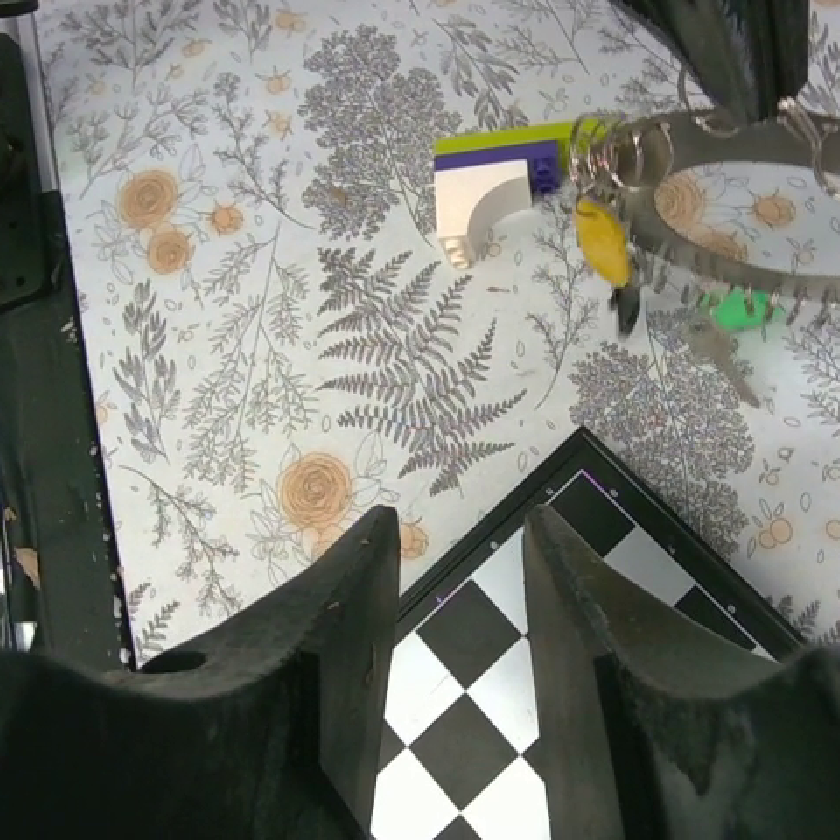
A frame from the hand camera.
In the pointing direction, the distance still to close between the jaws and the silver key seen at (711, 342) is 194 mm.
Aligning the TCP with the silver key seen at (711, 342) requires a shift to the right.
